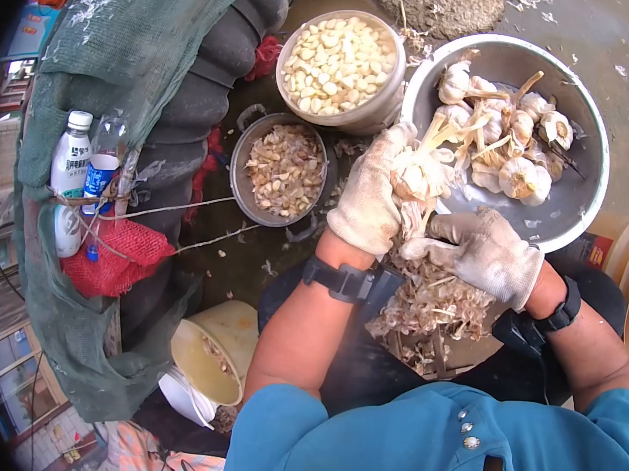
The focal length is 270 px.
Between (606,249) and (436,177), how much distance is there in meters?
0.472

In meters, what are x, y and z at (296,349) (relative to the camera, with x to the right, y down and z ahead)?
(-0.022, 0.119, 0.261)

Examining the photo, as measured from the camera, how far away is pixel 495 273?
0.196 meters

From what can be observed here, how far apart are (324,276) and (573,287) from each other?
262 millimetres

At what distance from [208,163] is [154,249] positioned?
0.582 metres

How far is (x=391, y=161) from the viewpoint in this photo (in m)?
0.231

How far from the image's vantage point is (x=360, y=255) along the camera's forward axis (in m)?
0.257

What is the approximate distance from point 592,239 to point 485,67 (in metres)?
0.446

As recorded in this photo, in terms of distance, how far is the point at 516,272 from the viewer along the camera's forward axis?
0.185m

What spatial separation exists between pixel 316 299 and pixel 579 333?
0.279 m

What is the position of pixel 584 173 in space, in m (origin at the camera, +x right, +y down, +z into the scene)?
(0.382, -0.095, 0.228)

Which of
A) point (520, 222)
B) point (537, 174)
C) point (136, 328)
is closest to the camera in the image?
point (537, 174)

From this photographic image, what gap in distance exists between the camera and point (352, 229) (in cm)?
23.8

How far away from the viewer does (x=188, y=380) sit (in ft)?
2.583

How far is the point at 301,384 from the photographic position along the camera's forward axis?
266mm

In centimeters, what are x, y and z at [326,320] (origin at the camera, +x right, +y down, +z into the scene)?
(1.0, 8.6, 26.0)

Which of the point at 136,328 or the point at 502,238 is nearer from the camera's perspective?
the point at 502,238

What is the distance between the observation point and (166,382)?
85.7 cm

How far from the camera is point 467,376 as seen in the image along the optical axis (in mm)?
355

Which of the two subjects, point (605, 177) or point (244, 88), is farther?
point (244, 88)

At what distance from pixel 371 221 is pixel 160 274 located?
756mm

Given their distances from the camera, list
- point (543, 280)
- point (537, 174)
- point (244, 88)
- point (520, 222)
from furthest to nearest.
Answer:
point (244, 88) > point (520, 222) > point (537, 174) > point (543, 280)

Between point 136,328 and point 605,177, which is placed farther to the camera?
point 136,328
